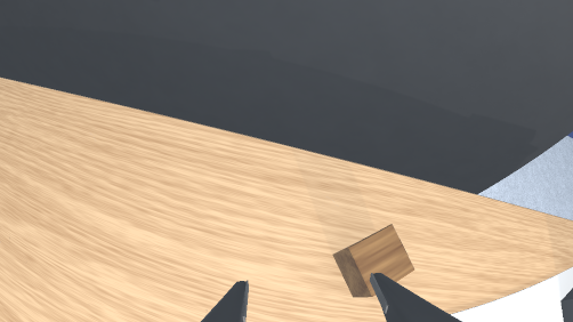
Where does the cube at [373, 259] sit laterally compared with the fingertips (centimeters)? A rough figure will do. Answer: 6 centimeters to the right
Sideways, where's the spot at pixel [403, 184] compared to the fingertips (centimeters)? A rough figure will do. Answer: 11 centimeters to the right
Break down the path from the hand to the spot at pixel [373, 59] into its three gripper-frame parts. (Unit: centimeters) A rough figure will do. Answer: 14 centimeters to the right / 11 centimeters up / 32 centimeters forward
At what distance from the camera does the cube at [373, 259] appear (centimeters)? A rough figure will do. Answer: roughly 19 centimeters
